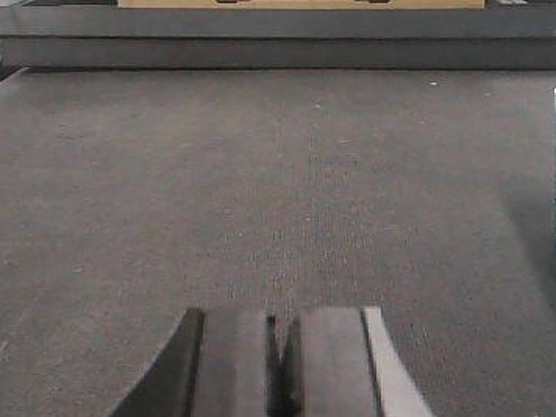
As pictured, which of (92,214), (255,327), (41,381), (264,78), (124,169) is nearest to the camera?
(255,327)

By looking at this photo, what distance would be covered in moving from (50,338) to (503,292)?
25.8 centimetres

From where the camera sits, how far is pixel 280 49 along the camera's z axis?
3.100 ft

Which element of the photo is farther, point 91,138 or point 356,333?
point 91,138

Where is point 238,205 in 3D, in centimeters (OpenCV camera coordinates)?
(-3.0, -0.2, 58.2)

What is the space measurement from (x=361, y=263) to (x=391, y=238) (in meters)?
0.041

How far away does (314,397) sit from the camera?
0.089 metres

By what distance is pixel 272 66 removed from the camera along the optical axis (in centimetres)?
95.3

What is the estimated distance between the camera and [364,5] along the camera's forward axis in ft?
3.101

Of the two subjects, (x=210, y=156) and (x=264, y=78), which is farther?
(x=264, y=78)

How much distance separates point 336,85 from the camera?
2.930ft

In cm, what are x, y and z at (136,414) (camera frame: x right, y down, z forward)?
(-1.5, 2.2, 8.7)

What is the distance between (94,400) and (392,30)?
677mm

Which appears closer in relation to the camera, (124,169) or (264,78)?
(124,169)

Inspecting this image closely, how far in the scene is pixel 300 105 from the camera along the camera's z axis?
820mm

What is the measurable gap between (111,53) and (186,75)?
101 millimetres

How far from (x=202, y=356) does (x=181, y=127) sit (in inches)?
26.45

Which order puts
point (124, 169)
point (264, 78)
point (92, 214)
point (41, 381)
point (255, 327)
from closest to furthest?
point (255, 327) → point (41, 381) → point (92, 214) → point (124, 169) → point (264, 78)

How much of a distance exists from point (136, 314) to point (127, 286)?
1.30 inches

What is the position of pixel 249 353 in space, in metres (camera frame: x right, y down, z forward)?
(-0.004, 0.018, 0.096)

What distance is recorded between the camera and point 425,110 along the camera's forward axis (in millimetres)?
801

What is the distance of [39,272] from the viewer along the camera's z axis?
19.17 inches

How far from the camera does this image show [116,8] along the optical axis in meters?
0.929
